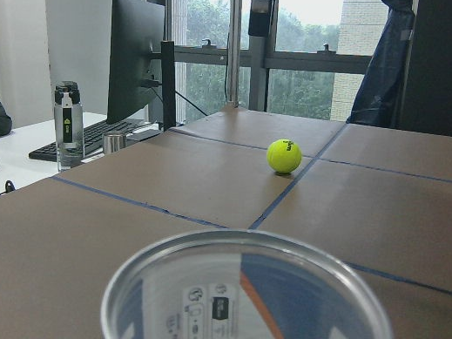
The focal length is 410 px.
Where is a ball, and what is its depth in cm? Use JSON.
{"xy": [285, 152], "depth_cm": 77.8}
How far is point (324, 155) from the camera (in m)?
0.93
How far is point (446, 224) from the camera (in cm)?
61.0
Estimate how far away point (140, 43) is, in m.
1.15
